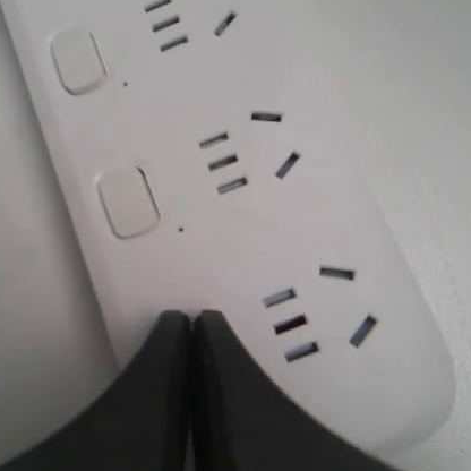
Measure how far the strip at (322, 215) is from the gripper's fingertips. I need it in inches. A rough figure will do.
2
